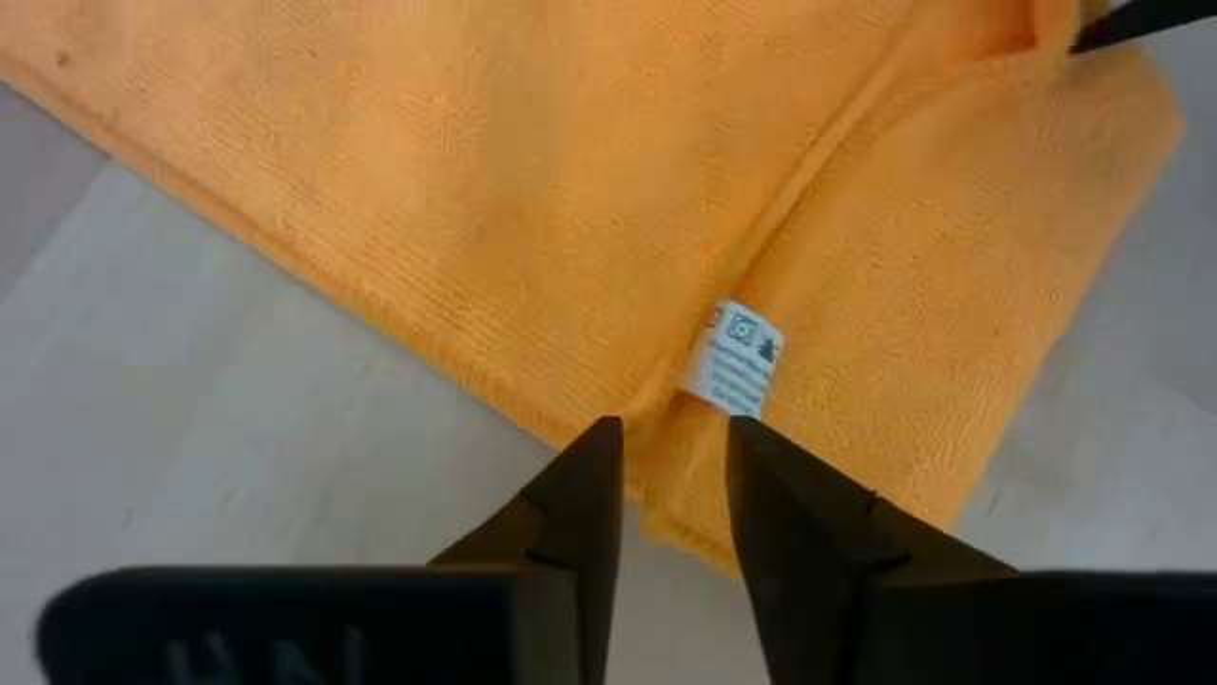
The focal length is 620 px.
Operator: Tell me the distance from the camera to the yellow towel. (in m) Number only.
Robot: 0.142
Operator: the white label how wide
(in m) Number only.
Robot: 0.016
